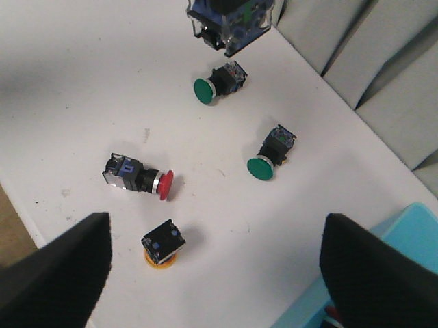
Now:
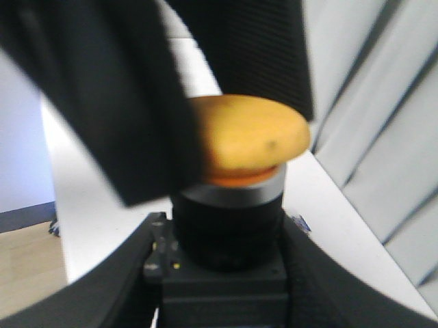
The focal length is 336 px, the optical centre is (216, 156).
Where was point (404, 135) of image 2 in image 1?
out of view
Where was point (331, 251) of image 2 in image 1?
[270, 92]
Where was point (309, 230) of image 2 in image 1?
[246, 76]
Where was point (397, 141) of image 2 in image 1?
out of view
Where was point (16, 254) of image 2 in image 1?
out of view
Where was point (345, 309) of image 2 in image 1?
on the gripper
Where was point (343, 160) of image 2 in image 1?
out of view
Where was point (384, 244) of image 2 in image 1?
[321, 75]
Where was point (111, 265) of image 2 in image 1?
on the gripper
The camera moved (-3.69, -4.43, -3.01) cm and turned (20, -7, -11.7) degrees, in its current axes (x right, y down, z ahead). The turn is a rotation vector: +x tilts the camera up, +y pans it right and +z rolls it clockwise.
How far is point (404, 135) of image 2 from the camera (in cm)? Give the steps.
In image 1: out of view, so can't triangulate
Estimated depth: about 49.6 cm
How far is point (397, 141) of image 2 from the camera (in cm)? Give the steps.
In image 1: out of view, so can't triangulate
Estimated depth: about 51.2 cm
